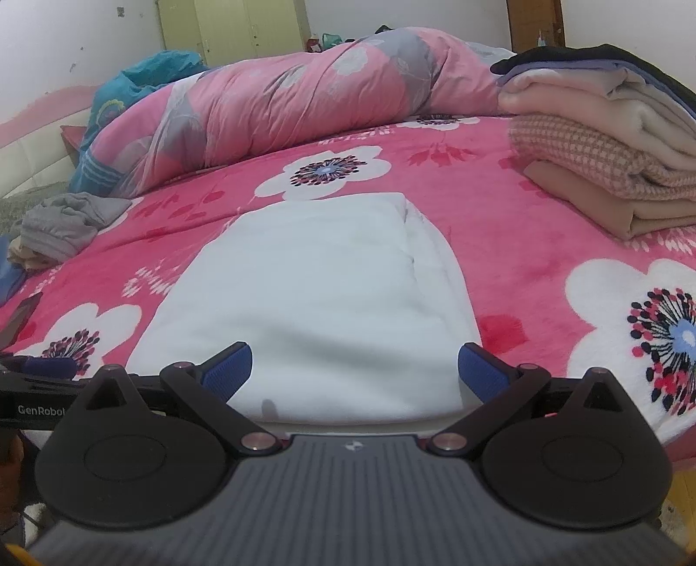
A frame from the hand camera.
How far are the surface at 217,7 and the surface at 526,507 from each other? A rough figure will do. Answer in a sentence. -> The estimated distance from the surface at 526,507 to the surface at 217,7 is 106 in.
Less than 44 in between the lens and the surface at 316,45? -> no
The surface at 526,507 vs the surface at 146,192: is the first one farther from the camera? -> no
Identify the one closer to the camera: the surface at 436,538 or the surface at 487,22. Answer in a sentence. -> The nearer to the camera, of the surface at 436,538 and the surface at 487,22, is the surface at 436,538.
